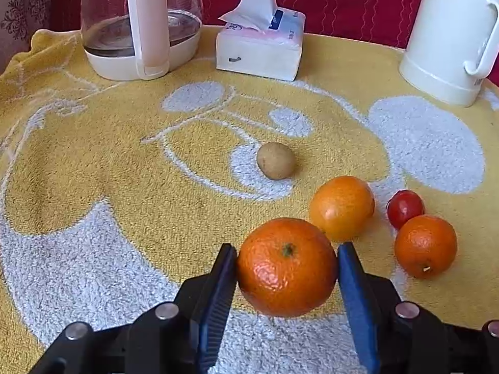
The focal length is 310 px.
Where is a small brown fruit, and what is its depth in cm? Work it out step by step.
Position in the image: (275, 161)
Edge pixels: (256, 161), (297, 161)
Span in pixels = 297 - 256 = 41 px
Real span ~ 2.9 cm
Depth = focal length * real span / span in pixels = 310 * 2.9 / 41 = 21.9 cm
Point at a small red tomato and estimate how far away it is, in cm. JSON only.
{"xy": [405, 209], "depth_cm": 19.8}
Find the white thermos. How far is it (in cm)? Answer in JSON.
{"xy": [458, 18], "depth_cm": 30.6}
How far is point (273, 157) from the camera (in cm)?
21.7
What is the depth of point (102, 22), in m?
0.266
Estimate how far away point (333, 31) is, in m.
0.719
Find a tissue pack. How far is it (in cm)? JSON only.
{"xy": [262, 44], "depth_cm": 31.5}
